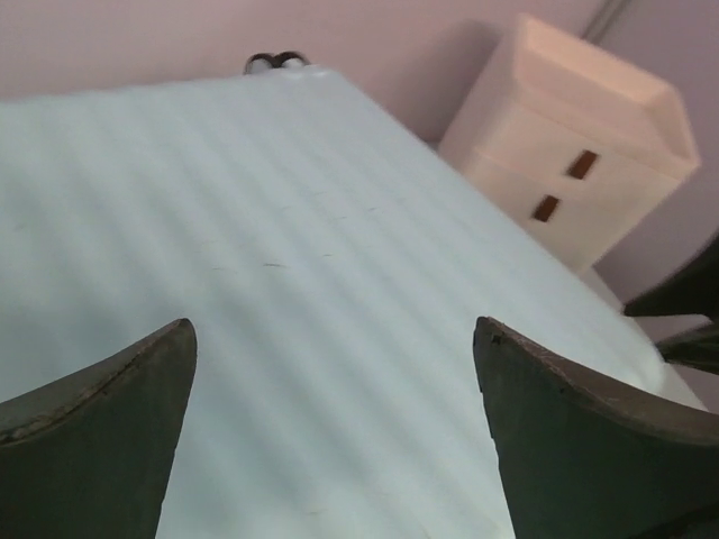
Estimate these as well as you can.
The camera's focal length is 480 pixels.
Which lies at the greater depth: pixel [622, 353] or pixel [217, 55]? pixel [217, 55]
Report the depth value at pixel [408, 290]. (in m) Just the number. 0.297
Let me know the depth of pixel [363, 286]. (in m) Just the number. 0.285
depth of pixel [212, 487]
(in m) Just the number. 0.190
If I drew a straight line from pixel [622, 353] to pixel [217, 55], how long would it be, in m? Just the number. 0.589
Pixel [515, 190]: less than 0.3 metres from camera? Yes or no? no
